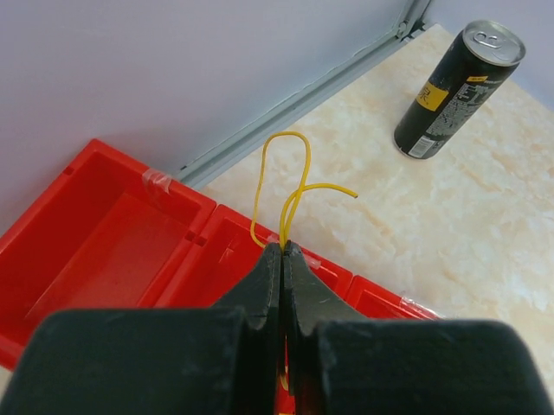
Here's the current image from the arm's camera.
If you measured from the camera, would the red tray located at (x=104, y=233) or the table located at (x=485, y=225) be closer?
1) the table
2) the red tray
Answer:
2)
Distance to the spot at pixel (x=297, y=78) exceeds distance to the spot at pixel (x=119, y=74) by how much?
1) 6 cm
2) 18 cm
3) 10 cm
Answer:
2)
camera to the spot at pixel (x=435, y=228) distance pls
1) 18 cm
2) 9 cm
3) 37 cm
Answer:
3)
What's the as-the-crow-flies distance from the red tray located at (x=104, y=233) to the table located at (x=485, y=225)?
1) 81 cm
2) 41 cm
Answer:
2)
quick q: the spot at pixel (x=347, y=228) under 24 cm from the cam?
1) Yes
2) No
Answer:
2)
